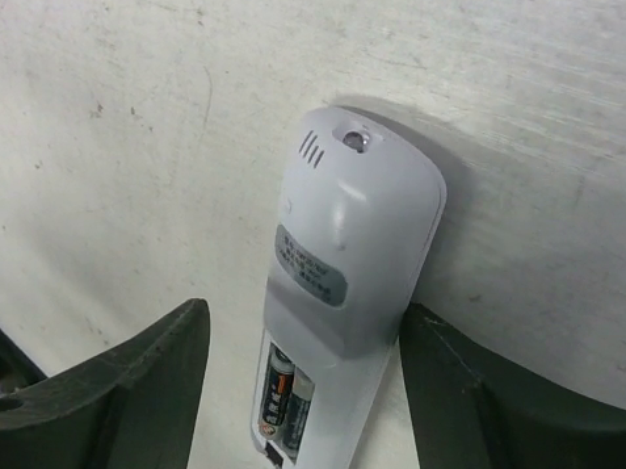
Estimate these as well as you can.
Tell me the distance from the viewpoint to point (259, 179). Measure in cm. 16.8 cm
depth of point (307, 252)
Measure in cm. 13.1 cm
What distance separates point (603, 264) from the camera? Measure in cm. 11.1 cm
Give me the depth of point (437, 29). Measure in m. 0.114 m
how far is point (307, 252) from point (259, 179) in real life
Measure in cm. 4.7 cm
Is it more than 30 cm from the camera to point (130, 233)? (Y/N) N
